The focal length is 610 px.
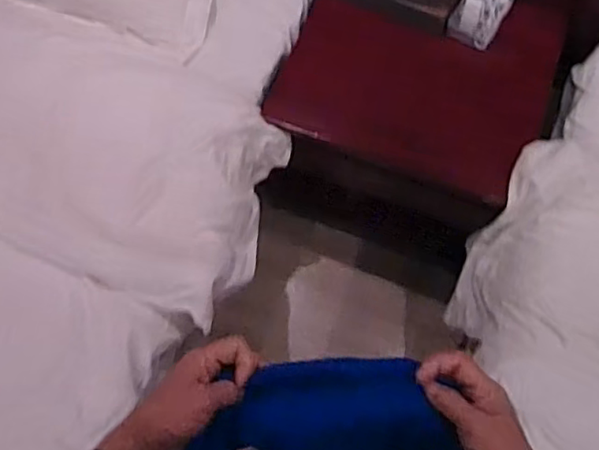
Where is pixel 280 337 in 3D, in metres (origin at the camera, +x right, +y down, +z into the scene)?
(-0.044, 0.268, 1.541)

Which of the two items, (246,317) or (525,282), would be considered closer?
(525,282)

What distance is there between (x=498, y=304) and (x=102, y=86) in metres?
0.833

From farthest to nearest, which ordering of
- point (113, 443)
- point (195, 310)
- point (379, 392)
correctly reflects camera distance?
point (195, 310) > point (379, 392) > point (113, 443)

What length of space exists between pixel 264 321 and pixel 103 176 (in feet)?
2.023

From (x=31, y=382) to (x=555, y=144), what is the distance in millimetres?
938

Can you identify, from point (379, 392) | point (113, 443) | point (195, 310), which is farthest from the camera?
point (195, 310)

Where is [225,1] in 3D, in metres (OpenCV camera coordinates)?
(-0.156, -0.472, 1.236)

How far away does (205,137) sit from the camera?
108.8 centimetres

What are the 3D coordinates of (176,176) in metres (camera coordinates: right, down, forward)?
(-0.217, -0.088, 1.073)

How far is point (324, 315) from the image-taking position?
154.2cm

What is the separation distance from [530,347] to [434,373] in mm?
515

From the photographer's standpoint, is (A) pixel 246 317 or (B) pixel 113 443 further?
(A) pixel 246 317

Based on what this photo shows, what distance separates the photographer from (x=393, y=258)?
1458 millimetres

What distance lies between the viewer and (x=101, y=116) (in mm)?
1125

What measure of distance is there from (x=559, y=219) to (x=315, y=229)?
2.075 ft

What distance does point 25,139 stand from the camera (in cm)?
110.6

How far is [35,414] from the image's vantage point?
991mm

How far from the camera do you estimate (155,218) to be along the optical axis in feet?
3.472

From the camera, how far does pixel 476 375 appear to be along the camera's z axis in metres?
0.560

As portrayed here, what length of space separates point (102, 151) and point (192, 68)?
240 millimetres

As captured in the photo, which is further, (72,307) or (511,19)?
(511,19)

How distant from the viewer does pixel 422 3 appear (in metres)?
1.138
